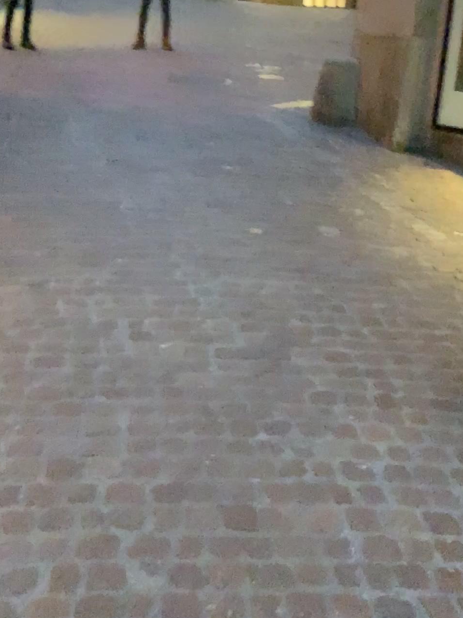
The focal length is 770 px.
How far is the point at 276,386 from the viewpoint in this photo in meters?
2.64

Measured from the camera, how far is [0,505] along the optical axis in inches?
75.8

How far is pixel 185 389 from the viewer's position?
8.36 feet

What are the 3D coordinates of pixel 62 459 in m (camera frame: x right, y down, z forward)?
(-0.47, 0.42, 2.13)

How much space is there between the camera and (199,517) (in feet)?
6.33

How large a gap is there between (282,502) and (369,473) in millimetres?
322

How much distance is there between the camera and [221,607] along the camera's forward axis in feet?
5.42

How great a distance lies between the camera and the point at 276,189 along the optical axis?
4.86 metres

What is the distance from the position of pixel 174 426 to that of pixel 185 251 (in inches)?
60.3

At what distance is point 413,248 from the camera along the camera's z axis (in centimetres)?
418

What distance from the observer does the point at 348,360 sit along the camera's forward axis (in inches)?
113

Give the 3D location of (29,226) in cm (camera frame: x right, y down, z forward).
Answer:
(-102, -42, 393)

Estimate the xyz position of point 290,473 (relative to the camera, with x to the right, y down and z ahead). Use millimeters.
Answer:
(166, 462, 2154)

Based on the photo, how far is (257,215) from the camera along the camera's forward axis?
4.36m

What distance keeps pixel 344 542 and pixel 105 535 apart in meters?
0.59

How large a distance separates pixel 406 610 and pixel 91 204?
309cm
